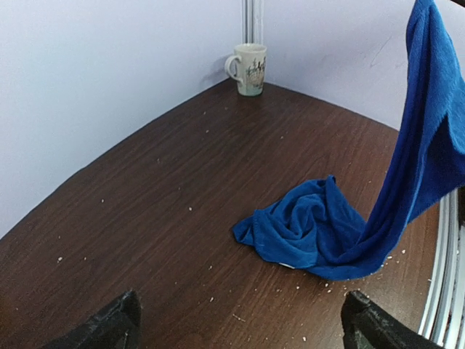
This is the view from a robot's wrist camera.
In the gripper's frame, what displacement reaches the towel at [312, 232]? 107 millimetres to the right; 125 millimetres down; 225 millimetres forward
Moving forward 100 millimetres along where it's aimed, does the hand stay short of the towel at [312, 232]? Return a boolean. true
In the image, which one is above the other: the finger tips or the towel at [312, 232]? the towel at [312, 232]
